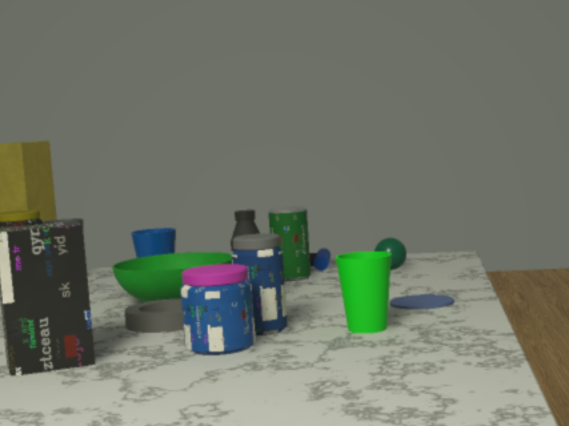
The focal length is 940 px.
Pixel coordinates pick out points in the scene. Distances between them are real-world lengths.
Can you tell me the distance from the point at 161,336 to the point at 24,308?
220mm

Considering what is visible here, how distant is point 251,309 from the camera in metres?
1.115

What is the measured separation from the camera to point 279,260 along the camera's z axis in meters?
1.187

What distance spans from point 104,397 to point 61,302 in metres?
0.166

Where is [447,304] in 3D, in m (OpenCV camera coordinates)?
(0.224, 0.127, 1.295)

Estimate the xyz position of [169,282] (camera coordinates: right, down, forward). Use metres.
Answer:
(-0.170, 0.104, 1.383)

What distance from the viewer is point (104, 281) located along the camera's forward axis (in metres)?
1.727

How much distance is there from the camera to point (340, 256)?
118.9 centimetres

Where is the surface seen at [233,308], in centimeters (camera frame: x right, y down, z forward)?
(-5.9, 11.2, 109.1)

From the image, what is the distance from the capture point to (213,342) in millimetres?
1088

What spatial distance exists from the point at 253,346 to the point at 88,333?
0.197 m

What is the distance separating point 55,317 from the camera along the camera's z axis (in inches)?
42.04

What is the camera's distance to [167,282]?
1.383 m

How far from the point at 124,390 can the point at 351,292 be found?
1.061 feet

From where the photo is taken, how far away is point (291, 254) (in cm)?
158.7

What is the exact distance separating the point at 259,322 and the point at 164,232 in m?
0.520

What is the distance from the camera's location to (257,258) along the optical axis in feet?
3.842
